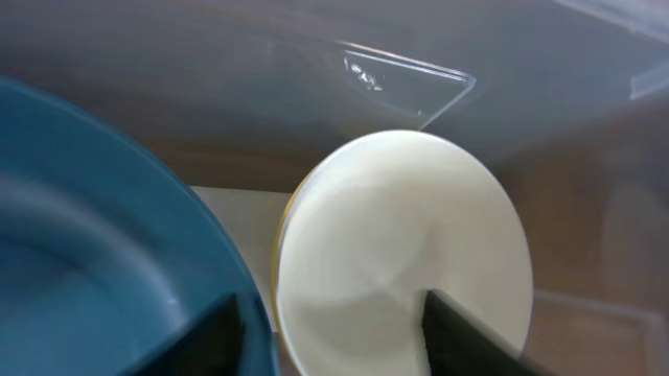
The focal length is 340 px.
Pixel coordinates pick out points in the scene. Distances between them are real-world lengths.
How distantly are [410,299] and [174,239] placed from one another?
0.12m

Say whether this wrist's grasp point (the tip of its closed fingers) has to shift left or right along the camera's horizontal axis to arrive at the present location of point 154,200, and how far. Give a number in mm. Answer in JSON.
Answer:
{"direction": "left", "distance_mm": 59}

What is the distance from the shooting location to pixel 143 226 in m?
0.12

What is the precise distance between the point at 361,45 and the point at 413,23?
0.05 m

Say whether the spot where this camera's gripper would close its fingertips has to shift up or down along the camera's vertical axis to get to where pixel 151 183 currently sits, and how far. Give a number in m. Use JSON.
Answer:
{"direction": "up", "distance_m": 0.035}

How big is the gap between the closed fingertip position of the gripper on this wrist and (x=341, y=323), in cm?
8.4

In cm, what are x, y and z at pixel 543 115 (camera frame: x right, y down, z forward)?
(17.2, -6.1, 28.0)

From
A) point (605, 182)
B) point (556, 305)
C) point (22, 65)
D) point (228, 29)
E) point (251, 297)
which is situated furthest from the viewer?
point (605, 182)

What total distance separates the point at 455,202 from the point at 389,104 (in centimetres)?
8.6

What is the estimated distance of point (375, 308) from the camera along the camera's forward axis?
0.18 metres

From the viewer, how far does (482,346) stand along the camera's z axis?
6.3 cm

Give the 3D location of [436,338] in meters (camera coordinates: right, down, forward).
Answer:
(0.023, 0.034, 0.076)

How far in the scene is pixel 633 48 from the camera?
34.8 centimetres

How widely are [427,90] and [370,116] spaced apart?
5.3cm

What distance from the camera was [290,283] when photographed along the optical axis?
6.65 inches

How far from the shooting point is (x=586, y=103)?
0.994 ft

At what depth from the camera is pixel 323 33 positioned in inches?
8.68

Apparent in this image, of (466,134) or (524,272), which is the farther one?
(466,134)

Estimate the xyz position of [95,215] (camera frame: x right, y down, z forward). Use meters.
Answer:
(-0.085, 0.010, 0.119)

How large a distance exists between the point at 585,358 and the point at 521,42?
255 mm

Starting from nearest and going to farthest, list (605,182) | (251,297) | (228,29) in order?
(251,297), (228,29), (605,182)

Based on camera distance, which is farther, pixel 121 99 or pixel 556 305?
pixel 556 305

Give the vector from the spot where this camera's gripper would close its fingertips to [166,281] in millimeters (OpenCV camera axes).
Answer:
(-63, 2, 33)

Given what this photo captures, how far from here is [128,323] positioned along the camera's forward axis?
13.1 cm

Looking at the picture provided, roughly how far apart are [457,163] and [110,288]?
0.15 meters

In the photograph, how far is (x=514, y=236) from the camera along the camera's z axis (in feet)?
0.54

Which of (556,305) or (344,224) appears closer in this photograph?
(344,224)
